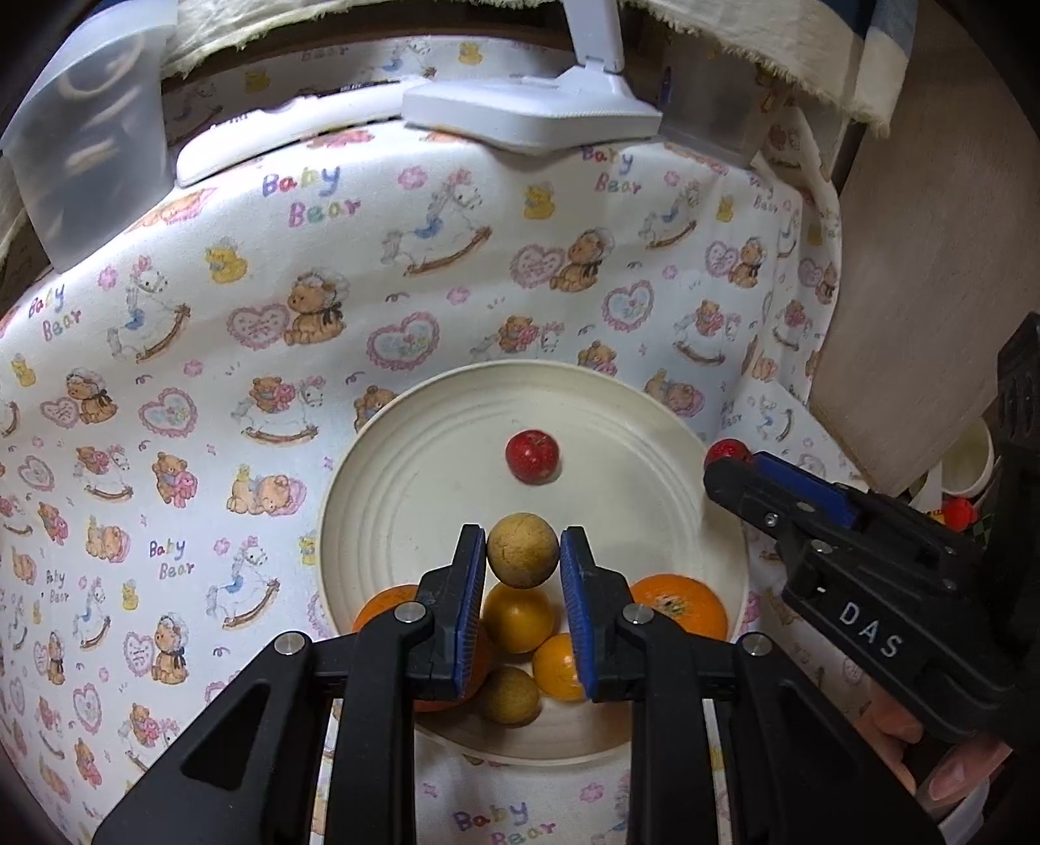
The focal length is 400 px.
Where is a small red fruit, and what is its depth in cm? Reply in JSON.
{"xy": [532, 455], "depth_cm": 18.7}
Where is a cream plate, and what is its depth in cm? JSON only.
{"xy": [390, 494], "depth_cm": 18.2}
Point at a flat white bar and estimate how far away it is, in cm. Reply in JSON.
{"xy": [260, 140], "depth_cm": 11.1}
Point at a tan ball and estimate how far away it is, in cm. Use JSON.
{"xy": [511, 696], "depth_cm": 11.9}
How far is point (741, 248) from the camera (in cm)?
21.1
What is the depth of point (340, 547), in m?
0.153
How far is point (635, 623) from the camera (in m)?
0.072
